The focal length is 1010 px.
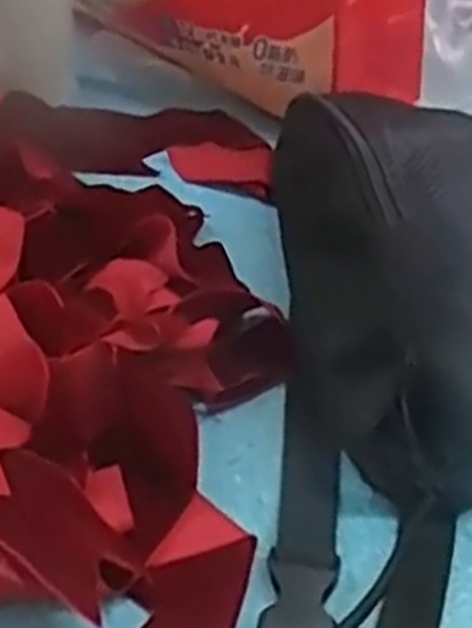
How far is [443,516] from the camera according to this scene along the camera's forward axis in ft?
1.448

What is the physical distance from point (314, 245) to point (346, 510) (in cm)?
13.7

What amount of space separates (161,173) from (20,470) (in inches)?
10.47

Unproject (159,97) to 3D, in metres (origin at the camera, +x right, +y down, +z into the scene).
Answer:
(-0.054, -0.152, 0.693)

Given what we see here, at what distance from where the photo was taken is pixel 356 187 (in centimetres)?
49.1

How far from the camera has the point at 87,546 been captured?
0.399 meters

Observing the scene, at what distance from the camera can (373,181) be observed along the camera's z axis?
0.487m

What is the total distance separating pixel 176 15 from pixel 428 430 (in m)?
0.344

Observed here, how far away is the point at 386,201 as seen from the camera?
47.9 cm

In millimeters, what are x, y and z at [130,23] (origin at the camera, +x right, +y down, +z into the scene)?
(-74, -202, 685)

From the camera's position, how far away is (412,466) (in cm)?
43.7

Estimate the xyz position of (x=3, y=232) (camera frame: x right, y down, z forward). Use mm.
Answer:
(-114, -41, 498)

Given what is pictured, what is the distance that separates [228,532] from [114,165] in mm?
280

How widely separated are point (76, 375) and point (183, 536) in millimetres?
84

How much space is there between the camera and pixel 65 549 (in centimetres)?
39.7

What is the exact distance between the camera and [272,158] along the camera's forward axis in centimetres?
62.3

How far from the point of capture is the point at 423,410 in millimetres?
445
